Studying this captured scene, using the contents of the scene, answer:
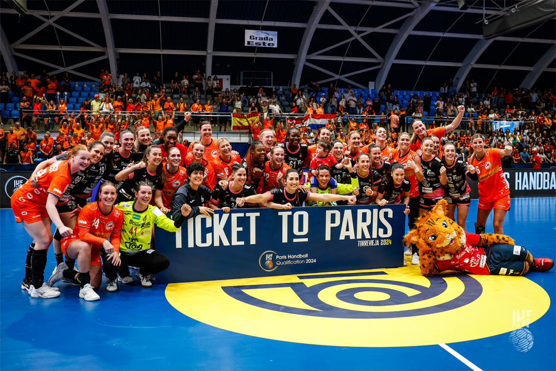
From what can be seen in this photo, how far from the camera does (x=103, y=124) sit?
1688 centimetres

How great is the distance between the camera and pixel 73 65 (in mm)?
25312

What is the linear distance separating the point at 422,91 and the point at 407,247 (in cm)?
2447

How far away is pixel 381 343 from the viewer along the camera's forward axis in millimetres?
4137

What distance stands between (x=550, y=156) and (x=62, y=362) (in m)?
23.9

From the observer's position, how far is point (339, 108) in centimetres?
2530

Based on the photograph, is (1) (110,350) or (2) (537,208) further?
(2) (537,208)

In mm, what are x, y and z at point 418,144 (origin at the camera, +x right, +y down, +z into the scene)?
(2817, -815, 8281)

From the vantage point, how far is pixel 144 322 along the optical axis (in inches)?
185

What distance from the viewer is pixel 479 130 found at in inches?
850

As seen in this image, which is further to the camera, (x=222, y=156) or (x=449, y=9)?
(x=449, y=9)

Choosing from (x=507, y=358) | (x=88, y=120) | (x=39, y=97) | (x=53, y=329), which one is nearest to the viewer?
(x=507, y=358)

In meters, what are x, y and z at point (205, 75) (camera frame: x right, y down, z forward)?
(-4.57, -6.97, 26.16)

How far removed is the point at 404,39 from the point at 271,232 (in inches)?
938

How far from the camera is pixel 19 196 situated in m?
5.60

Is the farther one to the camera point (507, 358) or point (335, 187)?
point (335, 187)

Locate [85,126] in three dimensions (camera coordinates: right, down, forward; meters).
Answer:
(-7.98, -2.45, 17.20)

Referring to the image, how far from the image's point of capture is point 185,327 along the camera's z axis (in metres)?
4.57

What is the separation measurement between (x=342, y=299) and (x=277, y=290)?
95 centimetres

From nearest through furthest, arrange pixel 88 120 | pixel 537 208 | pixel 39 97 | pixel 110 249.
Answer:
pixel 110 249, pixel 537 208, pixel 88 120, pixel 39 97

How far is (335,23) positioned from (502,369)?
81.5 feet

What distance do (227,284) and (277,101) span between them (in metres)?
20.9

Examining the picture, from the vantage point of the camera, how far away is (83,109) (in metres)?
19.2
